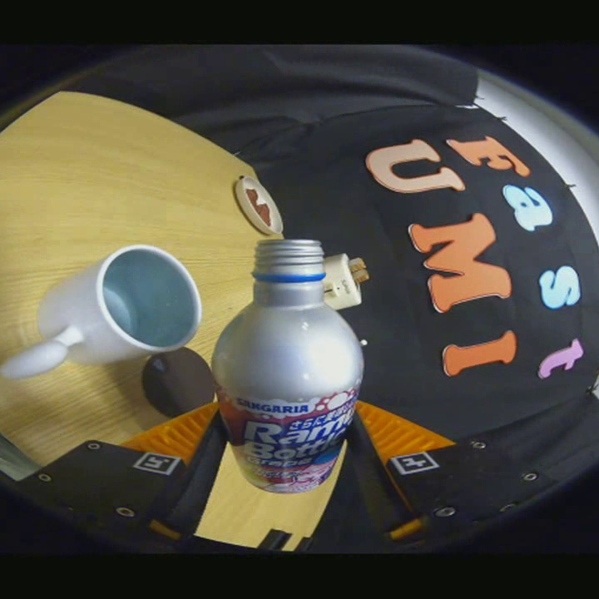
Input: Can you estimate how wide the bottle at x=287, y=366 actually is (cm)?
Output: 6.1 centimeters
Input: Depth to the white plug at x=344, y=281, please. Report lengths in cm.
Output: 61.6 centimeters
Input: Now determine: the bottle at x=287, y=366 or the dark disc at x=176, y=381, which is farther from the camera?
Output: the dark disc
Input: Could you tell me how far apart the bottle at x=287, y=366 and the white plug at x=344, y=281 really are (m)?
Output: 0.552 meters
